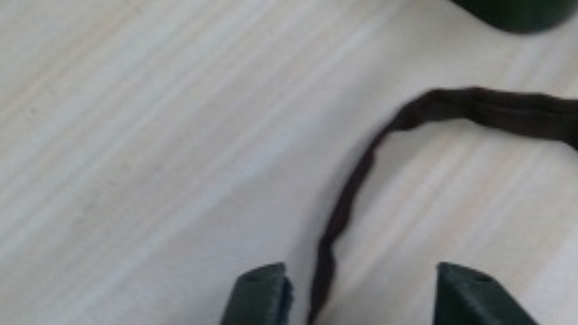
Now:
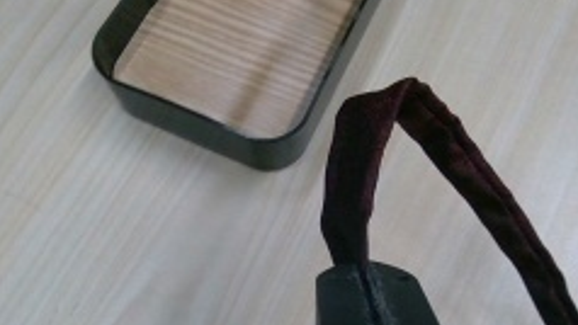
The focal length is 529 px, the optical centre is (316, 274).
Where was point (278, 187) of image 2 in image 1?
[522, 60]
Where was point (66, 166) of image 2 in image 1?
out of view
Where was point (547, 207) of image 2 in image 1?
out of view
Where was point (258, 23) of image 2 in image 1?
out of view
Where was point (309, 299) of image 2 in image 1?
[540, 251]
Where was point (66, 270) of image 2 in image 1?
[158, 111]
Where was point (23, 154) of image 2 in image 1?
out of view
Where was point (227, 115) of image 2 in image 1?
out of view
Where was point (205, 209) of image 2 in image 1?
[394, 68]
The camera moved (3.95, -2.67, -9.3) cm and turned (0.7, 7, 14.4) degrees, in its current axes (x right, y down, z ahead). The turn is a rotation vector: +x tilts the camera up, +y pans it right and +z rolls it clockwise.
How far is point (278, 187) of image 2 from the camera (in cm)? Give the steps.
In image 1: (522, 60)
Lens distortion: small
Without the rotation = (522, 60) rotated by (-0.7, -7, -14.4) degrees = (395, 39)
Shift in y = 39 - 187 = -148 px
Pixels from centre = 39 - 274 = -235 px
Depth = (focal length × move down - pixels from centre × move ahead) / shift = (529 × (-2.67) - (-235) × (-9.3)) / (-148) = (-1412.43 - 2185.5) / (-148) = -3597.93 / (-148) = 24.3 cm
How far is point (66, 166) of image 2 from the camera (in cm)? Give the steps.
In image 1: out of view, so can't triangulate
Depth by eye ≈ 24.0 cm
